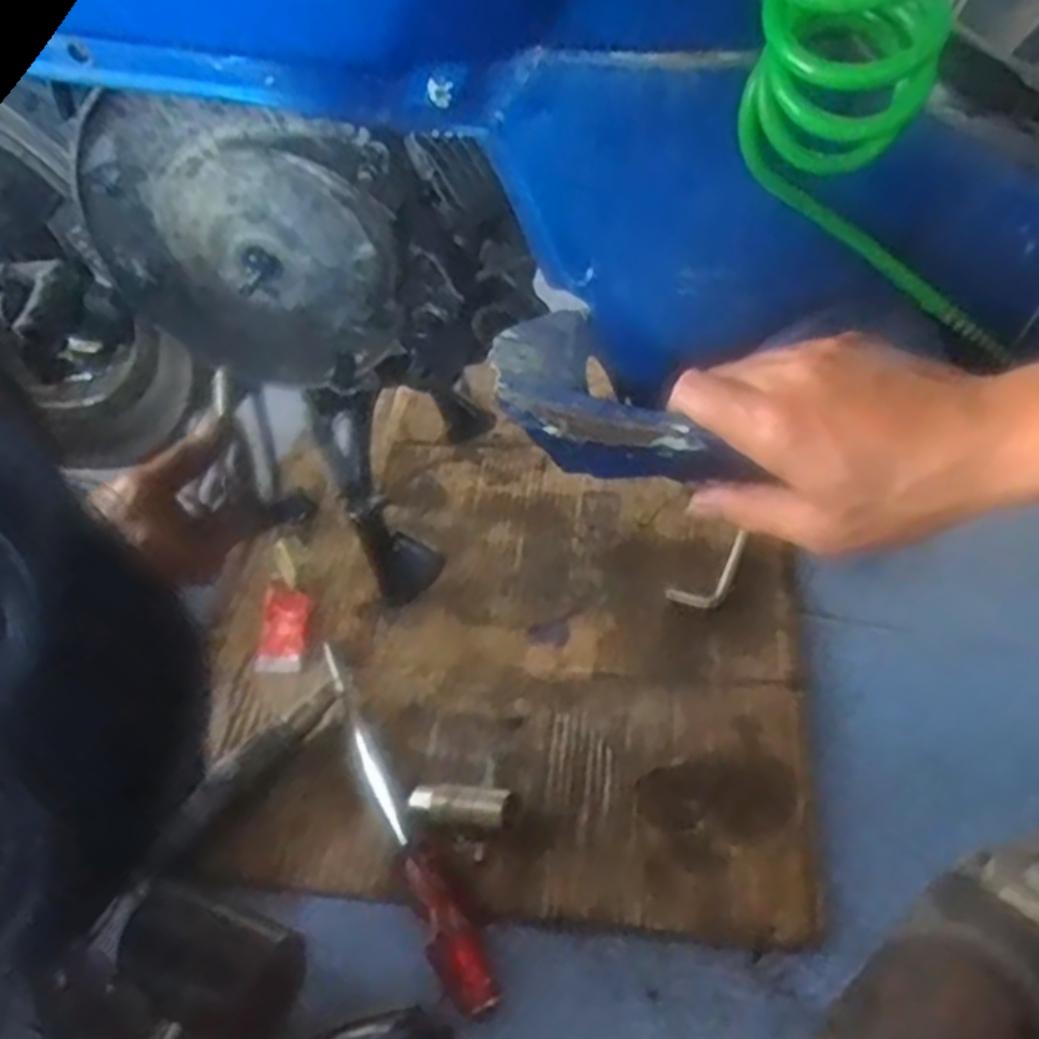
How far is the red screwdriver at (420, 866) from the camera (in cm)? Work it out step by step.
Edges: (324, 653), (497, 1003)
Physical size parallel to the image plane ≈ 24.4 cm
Apparent size = √((497 − 324)² + (1003 − 653)²) = 390 px
Focal length ≈ 970 px
Distance from the camera = focal length × physical size / apparent size = 970 × 24.4 / 390 = 60.7 cm
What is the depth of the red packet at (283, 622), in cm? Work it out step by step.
Edges: (290, 587), (277, 673)
Physical size parallel to the image plane ≈ 6.5 cm
Apparent size = √((290 − 277)² + (673 − 587)²) = 87 px
Distance from the camera = focal length × physical size / apparent size = 970 × 6.5 / 87 = 72.5 cm
